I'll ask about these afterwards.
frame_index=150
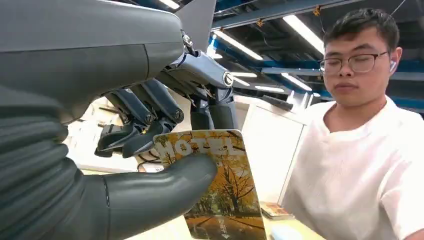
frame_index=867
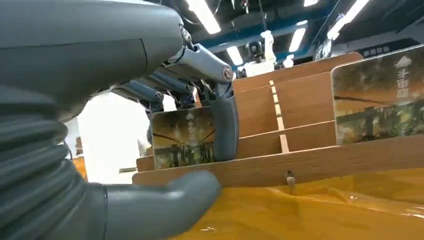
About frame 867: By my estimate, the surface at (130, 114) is 74 centimeters from the camera.
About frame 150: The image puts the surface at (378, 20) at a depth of 45 centimeters.
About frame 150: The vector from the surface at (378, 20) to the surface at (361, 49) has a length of 6 centimeters.
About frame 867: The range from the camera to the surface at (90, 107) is 60 centimeters.
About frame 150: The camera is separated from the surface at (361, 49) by 47 centimeters.
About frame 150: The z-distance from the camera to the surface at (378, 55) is 46 centimeters.
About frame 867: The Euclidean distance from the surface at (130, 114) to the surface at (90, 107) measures 16 centimeters.
